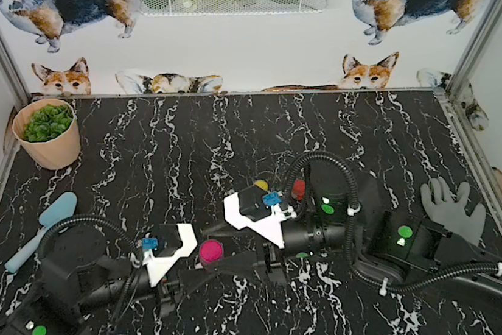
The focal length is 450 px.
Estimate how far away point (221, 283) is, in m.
0.904
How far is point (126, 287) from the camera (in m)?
0.570
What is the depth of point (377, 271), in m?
0.509
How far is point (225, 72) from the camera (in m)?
1.246
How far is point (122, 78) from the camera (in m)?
1.260
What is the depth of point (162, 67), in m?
1.219
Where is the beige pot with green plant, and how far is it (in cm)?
(45, 128), 101.7 cm
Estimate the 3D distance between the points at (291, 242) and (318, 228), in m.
0.038
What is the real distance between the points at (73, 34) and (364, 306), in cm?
90.6
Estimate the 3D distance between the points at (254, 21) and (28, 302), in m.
0.812
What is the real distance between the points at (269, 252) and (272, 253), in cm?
0.3
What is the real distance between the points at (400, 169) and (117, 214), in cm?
66.5
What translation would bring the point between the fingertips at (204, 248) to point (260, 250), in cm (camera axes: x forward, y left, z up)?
-5.5, -6.9, 1.2
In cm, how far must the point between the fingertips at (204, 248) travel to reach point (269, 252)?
9.7
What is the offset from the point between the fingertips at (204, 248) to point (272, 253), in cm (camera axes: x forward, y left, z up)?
-5.4, -8.4, 0.8
